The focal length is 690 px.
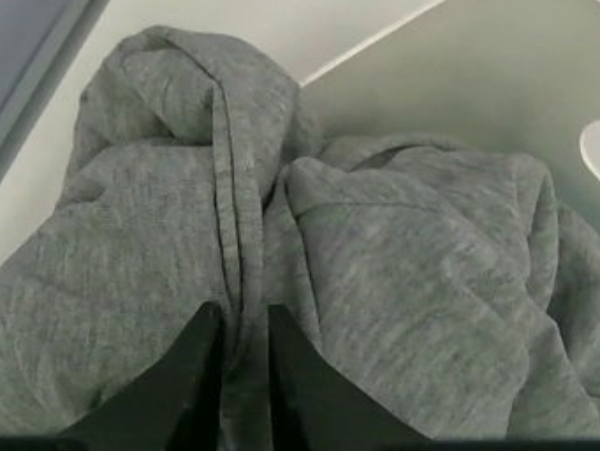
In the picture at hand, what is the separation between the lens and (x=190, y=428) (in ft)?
0.271

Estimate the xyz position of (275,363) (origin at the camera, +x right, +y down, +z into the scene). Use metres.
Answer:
(-0.004, 0.022, 0.109)

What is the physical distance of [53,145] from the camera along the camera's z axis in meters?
0.310

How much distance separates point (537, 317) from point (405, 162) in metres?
0.059

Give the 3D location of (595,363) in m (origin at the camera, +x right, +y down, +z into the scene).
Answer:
(0.092, 0.043, 0.219)

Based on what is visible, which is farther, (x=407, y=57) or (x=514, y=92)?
(x=514, y=92)

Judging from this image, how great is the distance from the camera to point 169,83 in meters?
0.163

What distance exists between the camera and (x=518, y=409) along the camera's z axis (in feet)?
0.666

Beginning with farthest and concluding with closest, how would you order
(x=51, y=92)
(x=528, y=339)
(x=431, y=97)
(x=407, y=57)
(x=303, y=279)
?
(x=51, y=92), (x=431, y=97), (x=407, y=57), (x=528, y=339), (x=303, y=279)

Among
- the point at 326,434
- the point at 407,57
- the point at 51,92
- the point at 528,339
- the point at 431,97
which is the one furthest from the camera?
the point at 51,92

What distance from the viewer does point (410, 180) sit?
18.0 cm

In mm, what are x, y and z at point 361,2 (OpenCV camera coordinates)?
(30, -111, 345)

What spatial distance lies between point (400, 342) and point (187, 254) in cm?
5.3

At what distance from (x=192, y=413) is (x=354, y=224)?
0.273 ft

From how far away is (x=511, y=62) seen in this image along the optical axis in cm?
24.1

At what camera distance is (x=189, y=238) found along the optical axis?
143 mm

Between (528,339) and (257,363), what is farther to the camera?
(528,339)

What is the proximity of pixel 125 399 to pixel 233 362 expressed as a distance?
0.047 m

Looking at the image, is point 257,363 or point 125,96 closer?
point 257,363

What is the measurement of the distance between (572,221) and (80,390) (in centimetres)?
17.9

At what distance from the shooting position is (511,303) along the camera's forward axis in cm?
17.7

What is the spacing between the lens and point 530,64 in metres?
0.241

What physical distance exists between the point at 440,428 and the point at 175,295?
0.068 metres
